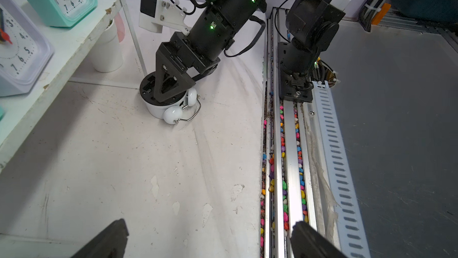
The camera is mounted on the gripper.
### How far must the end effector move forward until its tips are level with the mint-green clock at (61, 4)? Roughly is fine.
6 in

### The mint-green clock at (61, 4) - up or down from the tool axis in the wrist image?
up

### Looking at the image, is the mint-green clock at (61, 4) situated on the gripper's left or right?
left

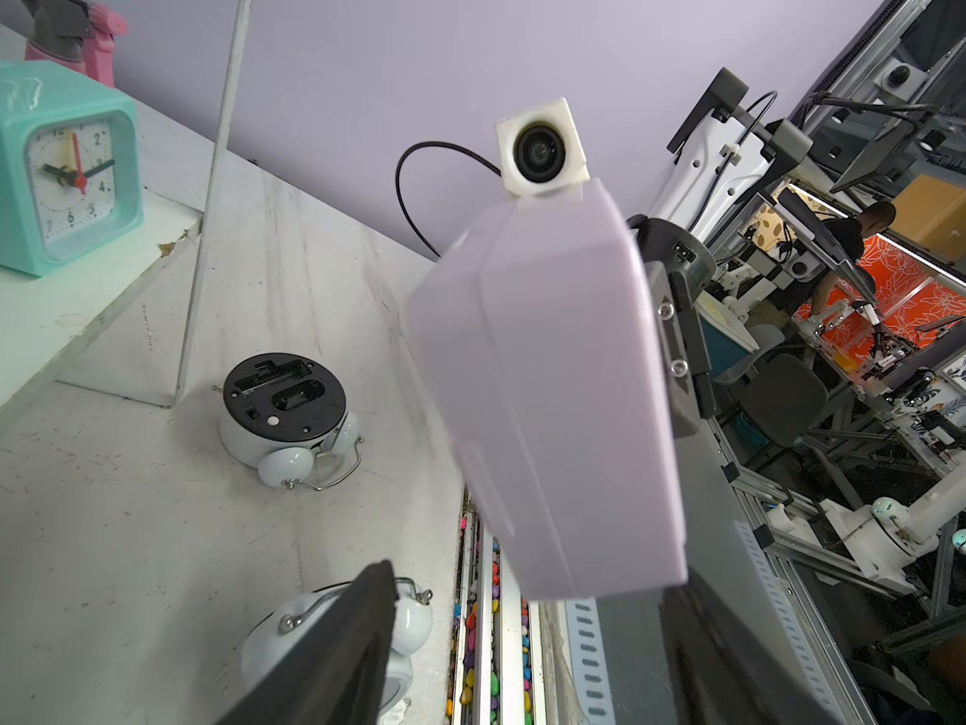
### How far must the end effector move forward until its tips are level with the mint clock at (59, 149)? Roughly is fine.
4 in

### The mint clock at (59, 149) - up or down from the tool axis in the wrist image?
up

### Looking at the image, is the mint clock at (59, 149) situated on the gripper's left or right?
left

